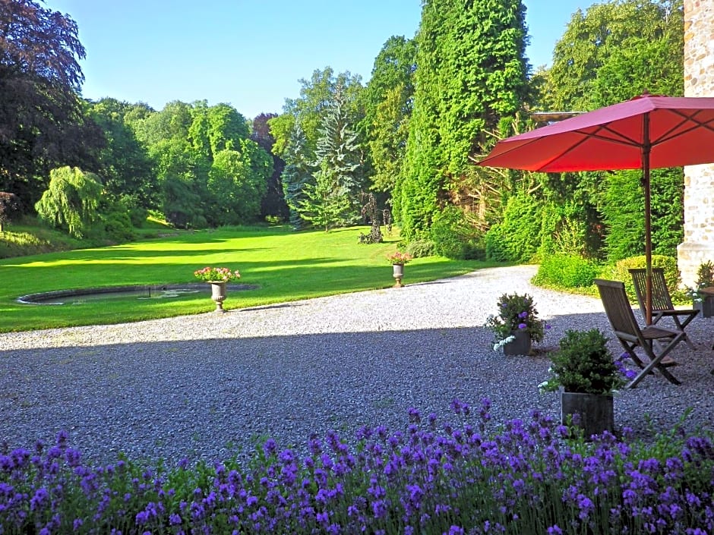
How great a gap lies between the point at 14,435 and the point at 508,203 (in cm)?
1632

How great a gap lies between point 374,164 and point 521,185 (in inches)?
687

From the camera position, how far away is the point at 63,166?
84.6ft

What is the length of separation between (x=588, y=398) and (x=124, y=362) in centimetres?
499

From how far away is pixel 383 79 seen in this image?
33.8 m

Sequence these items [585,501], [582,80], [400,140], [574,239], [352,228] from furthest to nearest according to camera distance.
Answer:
[352,228], [400,140], [582,80], [574,239], [585,501]

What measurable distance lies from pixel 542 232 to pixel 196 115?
1883 inches

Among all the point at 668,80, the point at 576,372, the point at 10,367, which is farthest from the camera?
the point at 668,80

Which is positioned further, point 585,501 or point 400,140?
point 400,140

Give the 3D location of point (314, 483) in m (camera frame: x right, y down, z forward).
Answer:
(-0.17, 0.89, 2.49)

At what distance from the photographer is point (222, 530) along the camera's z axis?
2213 millimetres

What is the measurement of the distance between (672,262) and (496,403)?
766 cm

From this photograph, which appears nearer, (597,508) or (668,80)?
(597,508)

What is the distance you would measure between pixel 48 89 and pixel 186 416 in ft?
75.9

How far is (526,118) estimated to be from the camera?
19.3m

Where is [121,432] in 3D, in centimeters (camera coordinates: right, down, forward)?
(-165, 115, 427)

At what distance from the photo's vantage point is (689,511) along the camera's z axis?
2.26 meters

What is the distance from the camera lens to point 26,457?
238cm

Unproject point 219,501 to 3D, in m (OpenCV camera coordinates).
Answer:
(-0.53, 0.90, 2.34)

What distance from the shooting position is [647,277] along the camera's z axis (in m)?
5.53

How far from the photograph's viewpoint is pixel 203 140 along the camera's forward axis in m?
57.3

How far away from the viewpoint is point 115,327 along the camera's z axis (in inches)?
364

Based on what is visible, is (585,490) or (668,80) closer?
(585,490)
